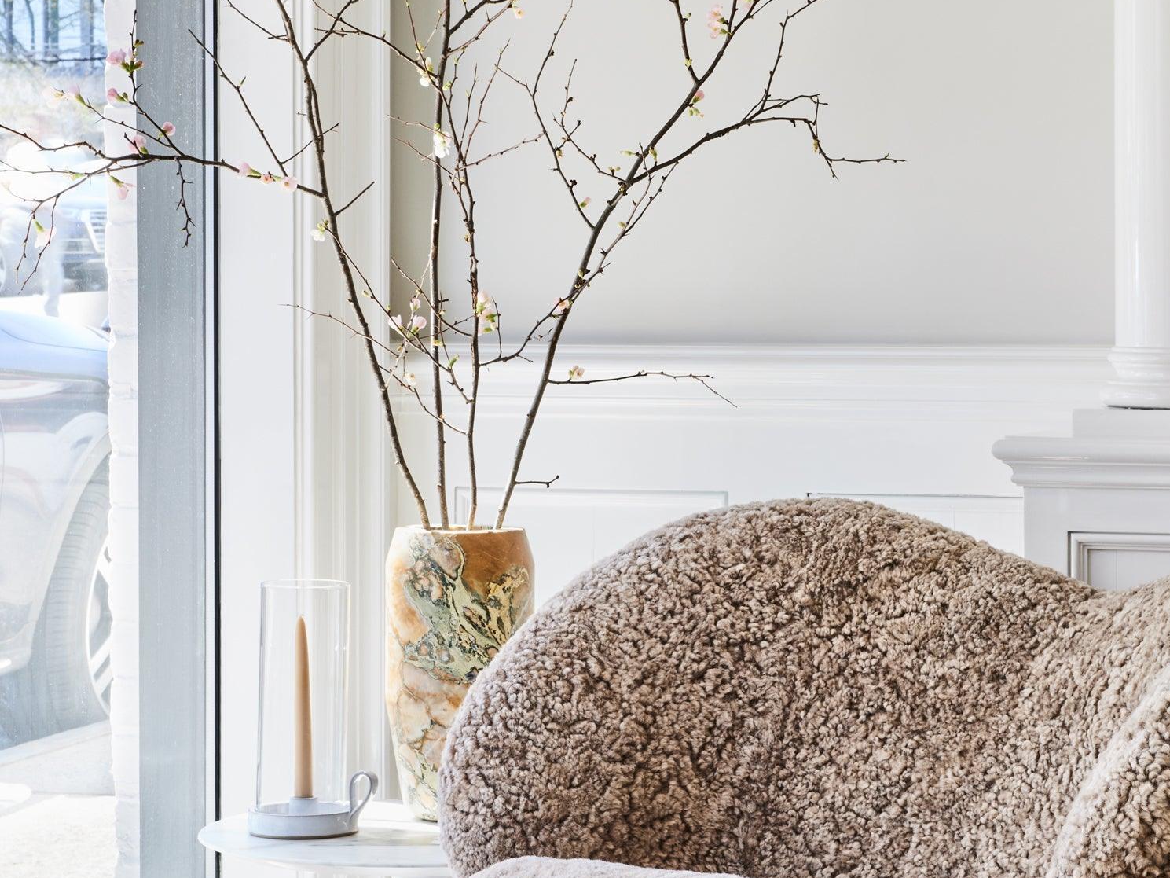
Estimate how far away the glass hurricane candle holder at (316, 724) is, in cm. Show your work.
Endpoints: (326, 580), (311, 838)
Physical size ≈ 31.6 cm
Size in pixels = sqrt((326 - 311)^2 + (838 - 580)^2) = 258 px
Focal length ≈ 2560 px
Distance = focal length * physical size / size in pixels = 2560 * 31.6 / 258 = 313.6 cm
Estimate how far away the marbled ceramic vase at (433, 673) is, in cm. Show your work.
Endpoints: (436, 528), (436, 821)
Physical size ≈ 34.5 cm
Size in pixels = 821 - 528 = 293 px
Distance = focal length * physical size / size in pixels = 2560 * 34.5 / 293 = 301.4 cm
